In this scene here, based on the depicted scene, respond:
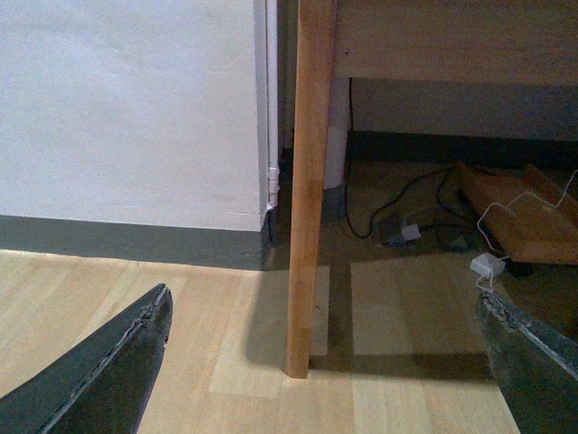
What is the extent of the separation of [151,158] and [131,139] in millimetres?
53

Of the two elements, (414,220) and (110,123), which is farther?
(414,220)

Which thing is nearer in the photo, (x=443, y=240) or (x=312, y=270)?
(x=312, y=270)

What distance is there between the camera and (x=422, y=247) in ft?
3.325

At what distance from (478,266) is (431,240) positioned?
0.143m

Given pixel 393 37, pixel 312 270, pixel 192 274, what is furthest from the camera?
pixel 192 274

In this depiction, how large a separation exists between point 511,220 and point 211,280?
73.4 cm

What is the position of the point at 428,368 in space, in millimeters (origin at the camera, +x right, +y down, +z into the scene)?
(254, 275, 692)

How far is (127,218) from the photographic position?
34.67 inches

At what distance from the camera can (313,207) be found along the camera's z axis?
480mm

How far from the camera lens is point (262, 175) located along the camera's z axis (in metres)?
0.808

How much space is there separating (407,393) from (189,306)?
0.467 m

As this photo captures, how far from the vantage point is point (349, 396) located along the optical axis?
0.642 m

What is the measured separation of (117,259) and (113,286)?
3.48 inches

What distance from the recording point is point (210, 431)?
1.944ft

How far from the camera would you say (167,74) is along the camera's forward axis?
2.311ft

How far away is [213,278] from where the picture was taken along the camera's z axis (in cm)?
91.2

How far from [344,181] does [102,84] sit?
62.6cm

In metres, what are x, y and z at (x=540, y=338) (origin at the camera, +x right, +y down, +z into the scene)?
(0.053, 0.026, 0.080)

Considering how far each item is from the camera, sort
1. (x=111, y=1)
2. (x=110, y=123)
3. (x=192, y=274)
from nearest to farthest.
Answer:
(x=111, y=1), (x=110, y=123), (x=192, y=274)

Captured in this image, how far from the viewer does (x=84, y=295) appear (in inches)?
33.52

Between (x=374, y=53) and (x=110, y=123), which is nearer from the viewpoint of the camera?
(x=374, y=53)

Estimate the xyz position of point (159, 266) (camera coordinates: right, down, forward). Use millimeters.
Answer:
(-321, 122, 948)
